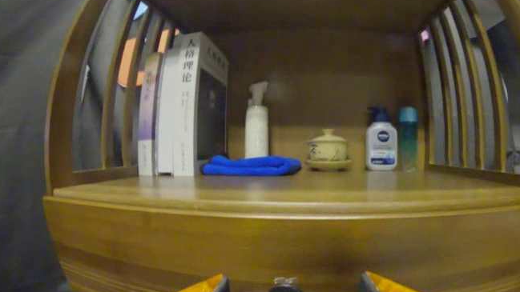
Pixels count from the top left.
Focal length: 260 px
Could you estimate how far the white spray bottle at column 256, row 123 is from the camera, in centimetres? 49.3
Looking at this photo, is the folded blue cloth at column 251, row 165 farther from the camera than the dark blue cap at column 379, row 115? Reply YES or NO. NO.
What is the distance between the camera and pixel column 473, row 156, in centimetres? 29.3
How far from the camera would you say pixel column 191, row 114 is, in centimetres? 38.7
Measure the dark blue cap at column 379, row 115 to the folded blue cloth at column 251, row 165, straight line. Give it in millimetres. 273
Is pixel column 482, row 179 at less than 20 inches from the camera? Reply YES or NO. YES.
